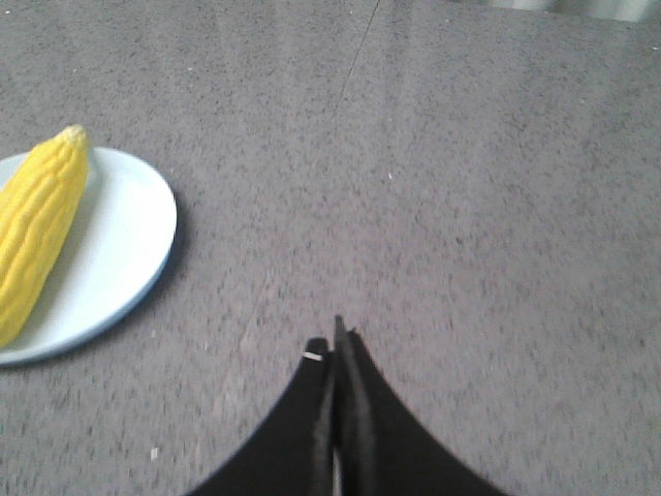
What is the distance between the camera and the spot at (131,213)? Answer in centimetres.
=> 38.0
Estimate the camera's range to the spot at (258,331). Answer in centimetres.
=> 31.9
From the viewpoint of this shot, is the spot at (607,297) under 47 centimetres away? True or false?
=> True.
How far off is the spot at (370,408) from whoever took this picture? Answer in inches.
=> 3.2
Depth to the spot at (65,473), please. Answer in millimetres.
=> 265
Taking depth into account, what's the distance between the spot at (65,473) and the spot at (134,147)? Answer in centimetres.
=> 26.4
